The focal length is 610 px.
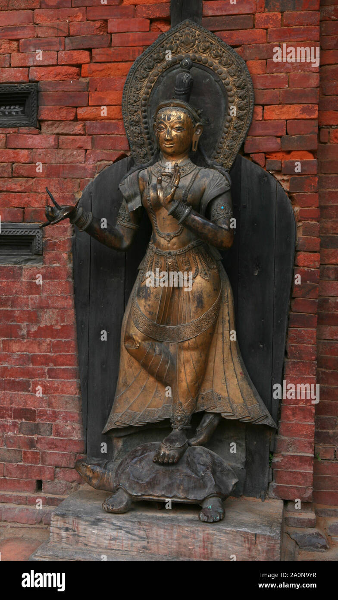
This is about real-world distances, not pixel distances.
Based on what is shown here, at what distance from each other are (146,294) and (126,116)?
1.14m

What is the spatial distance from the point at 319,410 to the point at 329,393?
0.13 metres

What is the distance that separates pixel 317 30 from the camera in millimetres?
3680

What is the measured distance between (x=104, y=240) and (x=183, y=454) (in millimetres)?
1348

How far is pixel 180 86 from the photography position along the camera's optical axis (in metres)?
3.60

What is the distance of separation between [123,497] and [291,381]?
4.01 ft

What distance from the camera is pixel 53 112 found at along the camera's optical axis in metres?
3.99

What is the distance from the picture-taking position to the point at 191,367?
361cm

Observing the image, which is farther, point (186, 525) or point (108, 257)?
point (108, 257)

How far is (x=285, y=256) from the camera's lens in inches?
148

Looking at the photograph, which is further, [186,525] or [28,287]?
[28,287]

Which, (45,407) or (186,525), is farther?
(45,407)

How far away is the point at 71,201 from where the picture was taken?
399cm

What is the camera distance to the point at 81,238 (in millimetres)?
3980

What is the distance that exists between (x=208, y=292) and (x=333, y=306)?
0.90m

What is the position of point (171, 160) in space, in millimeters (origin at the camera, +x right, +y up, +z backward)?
(14, 827, -3631)

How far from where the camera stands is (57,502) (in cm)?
401

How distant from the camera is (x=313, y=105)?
3686mm

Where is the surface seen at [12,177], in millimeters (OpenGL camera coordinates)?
(-1043, 817, -4074)

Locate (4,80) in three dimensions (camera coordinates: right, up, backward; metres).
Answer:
(-1.08, 1.45, -4.04)

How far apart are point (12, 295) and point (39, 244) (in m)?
0.39
